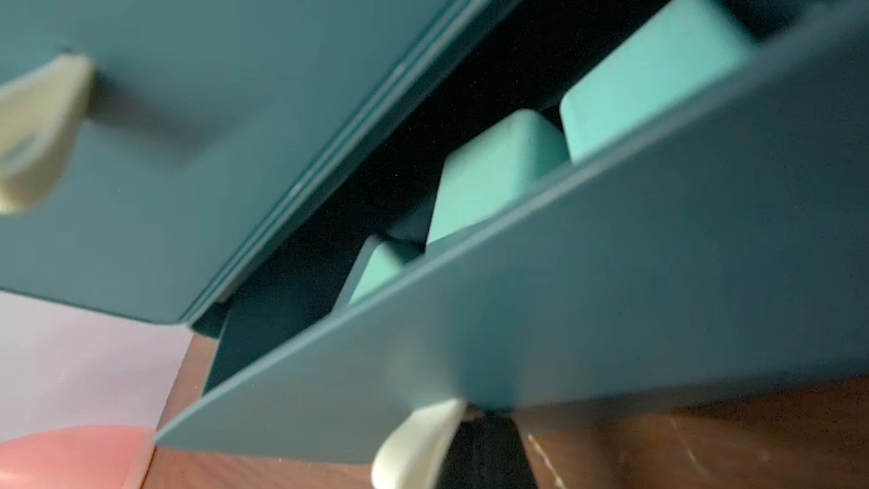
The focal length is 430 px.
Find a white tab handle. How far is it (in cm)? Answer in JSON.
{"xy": [413, 450], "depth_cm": 7.9}
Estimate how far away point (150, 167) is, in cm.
8.0
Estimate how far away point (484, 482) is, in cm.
7.3
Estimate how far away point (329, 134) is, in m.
0.078
